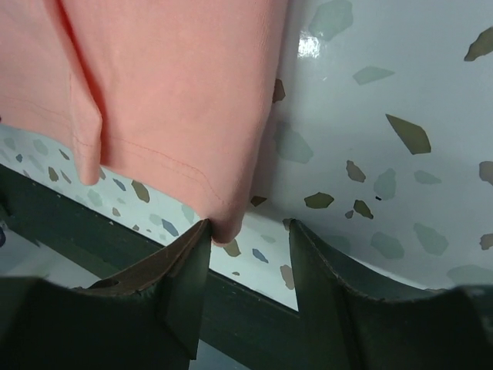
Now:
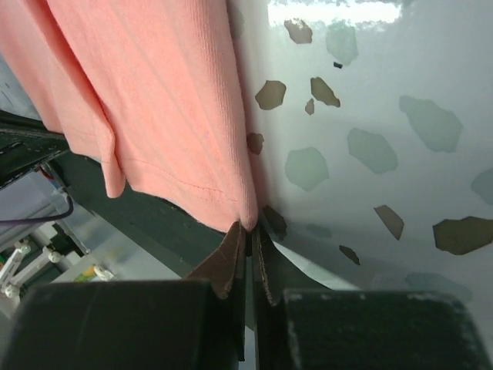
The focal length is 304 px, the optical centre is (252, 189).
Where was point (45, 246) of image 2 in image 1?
out of view
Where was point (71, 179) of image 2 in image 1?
[15, 208]
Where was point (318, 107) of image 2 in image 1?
[355, 215]
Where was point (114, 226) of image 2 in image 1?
[69, 260]
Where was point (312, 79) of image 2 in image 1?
[356, 200]
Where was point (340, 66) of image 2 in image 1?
[380, 199]
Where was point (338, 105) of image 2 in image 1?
[371, 218]
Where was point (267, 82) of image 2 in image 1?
[319, 193]
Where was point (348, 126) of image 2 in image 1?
[375, 230]
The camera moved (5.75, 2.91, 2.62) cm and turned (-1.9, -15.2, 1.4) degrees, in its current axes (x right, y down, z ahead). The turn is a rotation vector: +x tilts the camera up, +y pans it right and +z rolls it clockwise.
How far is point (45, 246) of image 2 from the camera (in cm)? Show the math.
Match in image 1: out of view, so can't triangulate
Depth ≈ 137.7 cm
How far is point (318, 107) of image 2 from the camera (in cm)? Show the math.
Match in image 1: (355, 215)
Lens distortion: small
Without the rotation = (355, 215) rotated by (1.9, 15.2, -1.4) degrees = (457, 204)
Parallax in x = 457 − 318 = 139 px
Pixels from centre = 457 − 252 = 205 px
Depth = (focal length × move right − pixels from centre × move ahead) ÷ parallax = (304 × 5.75 − 205 × 2.62) ÷ 139 = (1748 − 537.1) ÷ 139 = 1210.9 ÷ 139 = 8.7 cm
